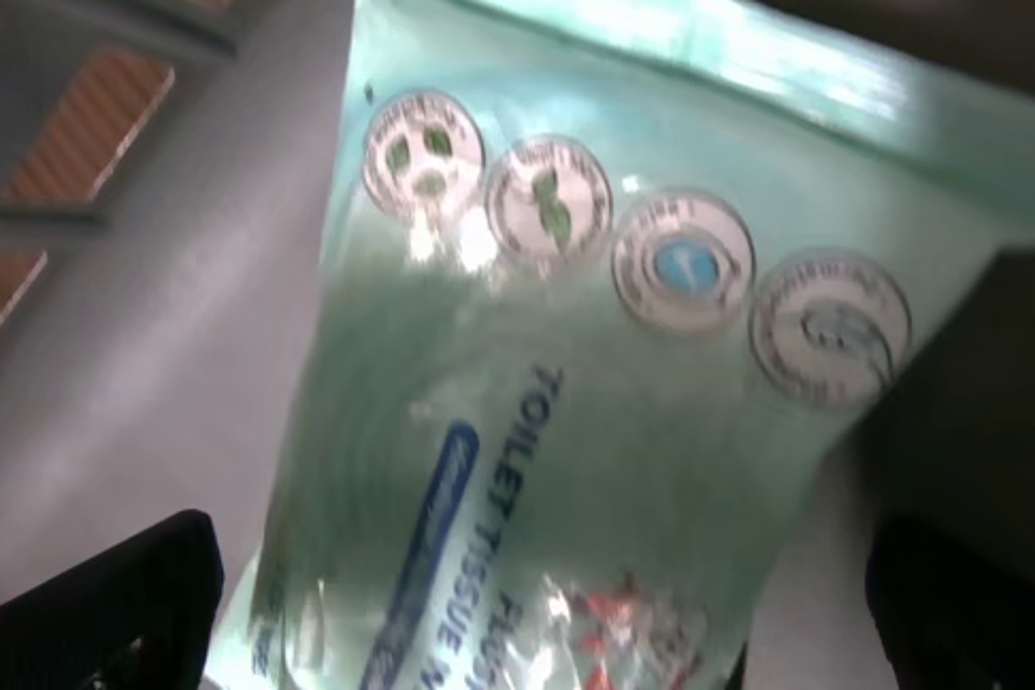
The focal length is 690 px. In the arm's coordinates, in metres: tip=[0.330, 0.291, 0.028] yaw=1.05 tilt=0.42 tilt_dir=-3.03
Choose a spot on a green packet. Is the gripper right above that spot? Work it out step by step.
Green packet: pixel (680, 203)
Going straight down, the gripper lands at: (535, 552)
Error right in the image ≈ 0.020 m
Error up in the image ≈ 0.047 m
Image right, in the arm's axes = (cos(yaw), sin(yaw)) = (cos(1.05), sin(1.05)) = (0.498, 0.867)
Image up, in the arm's axes = (-sin(yaw), cos(yaw)) = (-0.867, 0.498)
Move = error right × image right + error up × image up = 0.020 × (0.498, 0.867) + 0.047 × (-0.867, 0.498) = (-0.031, 0.041) m
New position = tip + move = (0.330, 0.291) + (-0.031, 0.041) = (0.299, 0.332) m
Length of the move = √((-0.031)² + 0.041²) = 0.051 m
Lined up (within 0.02 m)? 0.051 ≥ 0.02, so no
